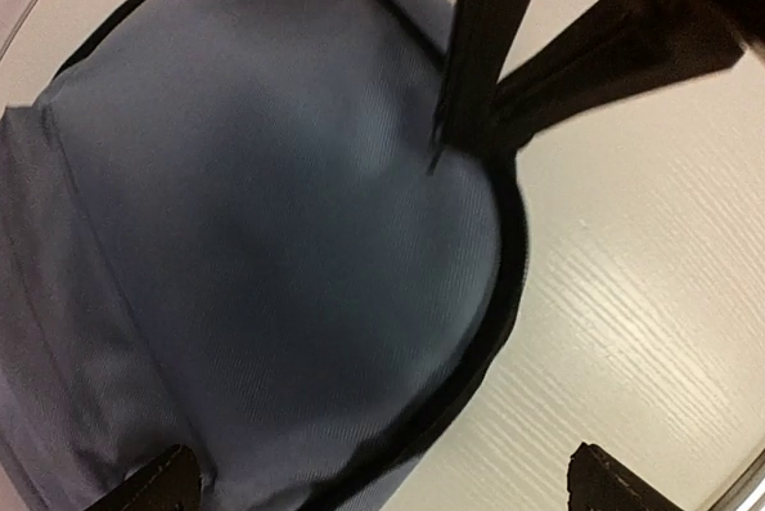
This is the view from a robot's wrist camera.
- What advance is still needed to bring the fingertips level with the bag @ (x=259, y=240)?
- About 13.0 cm.
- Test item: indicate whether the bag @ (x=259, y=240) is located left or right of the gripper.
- Left.
